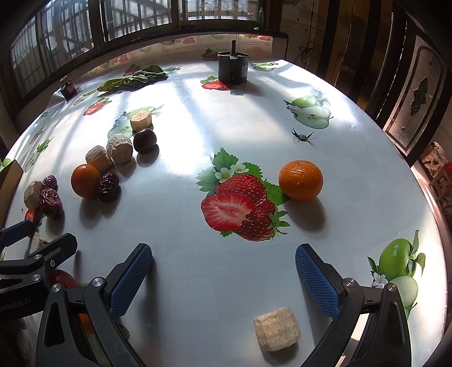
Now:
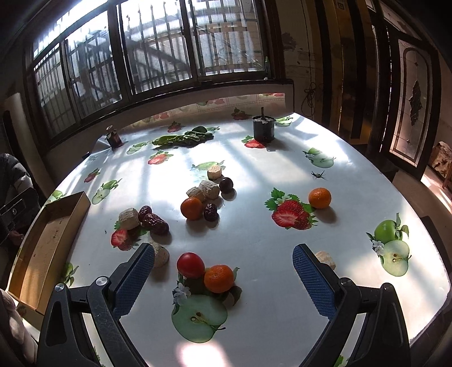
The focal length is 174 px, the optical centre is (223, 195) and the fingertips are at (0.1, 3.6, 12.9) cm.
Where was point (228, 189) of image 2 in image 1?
[146, 147]
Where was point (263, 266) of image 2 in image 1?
[163, 308]
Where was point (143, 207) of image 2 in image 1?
[46, 178]
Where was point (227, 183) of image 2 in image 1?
[146, 137]
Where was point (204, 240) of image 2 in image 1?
[92, 236]
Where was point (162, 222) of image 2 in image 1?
[51, 203]
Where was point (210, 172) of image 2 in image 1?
[133, 122]
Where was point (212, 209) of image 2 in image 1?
[108, 183]
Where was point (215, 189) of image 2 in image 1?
[124, 147]
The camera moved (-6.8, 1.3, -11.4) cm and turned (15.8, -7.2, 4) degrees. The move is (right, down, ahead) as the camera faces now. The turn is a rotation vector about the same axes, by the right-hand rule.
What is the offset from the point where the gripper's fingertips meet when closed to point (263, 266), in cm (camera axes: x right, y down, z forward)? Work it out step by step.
Match in image 1: (163, 308)
Lens distortion: too large to triangulate
Depth by eye ≈ 18.4 cm
Right of the camera ≈ 4.7 cm
Down from the camera ≈ 8.2 cm
From the fingertips = (right, down, depth) - fingertips = (4.7, 8.2, 18.4) - (0.1, 3.6, 12.9) = (4.6, 4.6, 5.5) cm
Is that point where the fingertips would close? no
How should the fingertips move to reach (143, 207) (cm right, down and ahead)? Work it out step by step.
Match in image 1: (46, 178)
Lens distortion: too large to triangulate
Depth by eye ≈ 26.6 cm
Right of the camera ≈ -13.3 cm
Down from the camera ≈ 2.1 cm
From the fingertips = (right, down, depth) - fingertips = (-13.3, 2.1, 26.6) - (0.1, 3.6, 12.9) = (-13.4, -1.5, 13.7) cm
Is that point where the fingertips would close? no
